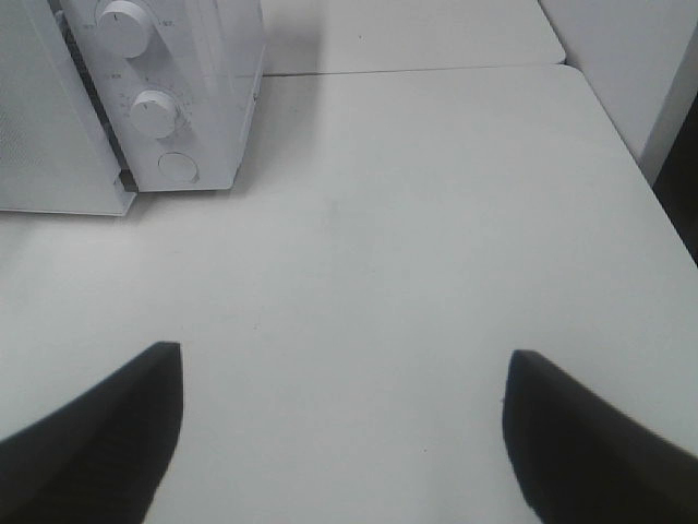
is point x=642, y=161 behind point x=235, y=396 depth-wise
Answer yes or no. yes
